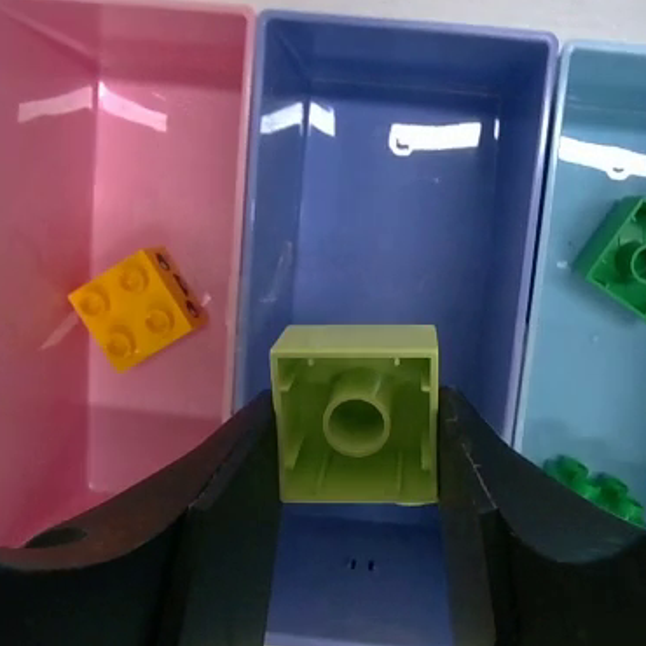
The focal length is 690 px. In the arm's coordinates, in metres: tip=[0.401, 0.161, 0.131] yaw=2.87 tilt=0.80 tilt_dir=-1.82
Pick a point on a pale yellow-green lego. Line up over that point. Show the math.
Pale yellow-green lego: pixel (355, 390)
Where the gripper would land: (361, 404)
Gap right in the image: about 0.000 m
Gap up in the image: about 0.006 m
Image right, in the arm's axes = (cos(yaw), sin(yaw)) = (cos(2.87), sin(2.87)) = (-0.963, 0.268)
Image up, in the arm's axes = (-sin(yaw), cos(yaw)) = (-0.268, -0.963)
Move = gap right * image right + gap up * image up = 0.000 * (-0.963, 0.268) + 0.006 * (-0.268, -0.963) = (-0.002, -0.006) m
New position = tip + move = (0.401, 0.161) + (-0.002, -0.006) = (0.399, 0.155) m
Distance to move = sqrt((-0.002)^2 + (-0.006)^2) = 0.006 m
Already lined up (within 0.02 m)? 0.006 < 0.02, so yes
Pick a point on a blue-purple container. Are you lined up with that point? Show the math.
Blue-purple container: pixel (400, 154)
Where the gripper would land: (361, 404)
Gap right in the image: about 0.008 m
Gap up in the image: about 0.068 m
Image right, in the arm's axes = (cos(yaw), sin(yaw)) = (cos(2.87), sin(2.87)) = (-0.963, 0.268)
Image up, in the arm's axes = (-sin(yaw), cos(yaw)) = (-0.268, -0.963)
Move = gap right * image right + gap up * image up = 0.008 * (-0.963, 0.268) + 0.068 * (-0.268, -0.963) = (-0.026, -0.063) m
New position = tip + move = (0.401, 0.161) + (-0.026, -0.063) = (0.375, 0.098) m
Distance to move = sqrt((-0.026)^2 + (-0.063)^2) = 0.068 m
Lined up (within 0.02 m)? 0.068 >= 0.02, so no
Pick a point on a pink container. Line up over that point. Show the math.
Pink container: pixel (51, 137)
Where the gripper would land: (361, 404)
Gap right in the image: about -0.099 m
Gap up in the image: about 0.071 m
Image right, in the arm's axes = (cos(yaw), sin(yaw)) = (cos(2.87), sin(2.87)) = (-0.963, 0.268)
Image up, in the arm's axes = (-sin(yaw), cos(yaw)) = (-0.268, -0.963)
Move = gap right * image right + gap up * image up = -0.099 * (-0.963, 0.268) + 0.071 * (-0.268, -0.963) = (0.076, -0.095) m
New position = tip + move = (0.401, 0.161) + (0.076, -0.095) = (0.477, 0.066) m
Distance to move = sqrt(0.076^2 + (-0.095)^2) = 0.122 m
Already lined up (within 0.02 m)? 0.122 >= 0.02, so no
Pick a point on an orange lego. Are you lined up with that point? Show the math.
Orange lego: pixel (137, 308)
Where the gripper would land: (361, 404)
Gap right in the image: about -0.081 m
Gap up in the image: about 0.017 m
Image right, in the arm's axes = (cos(yaw), sin(yaw)) = (cos(2.87), sin(2.87)) = (-0.963, 0.268)
Image up, in the arm's axes = (-sin(yaw), cos(yaw)) = (-0.268, -0.963)
Move = gap right * image right + gap up * image up = -0.081 * (-0.963, 0.268) + 0.017 * (-0.268, -0.963) = (0.073, -0.038) m
New position = tip + move = (0.401, 0.161) + (0.073, -0.038) = (0.474, 0.123) m
Distance to move = sqrt(0.073^2 + (-0.038)^2) = 0.082 m
Lined up (within 0.02 m)? 0.082 >= 0.02, so no
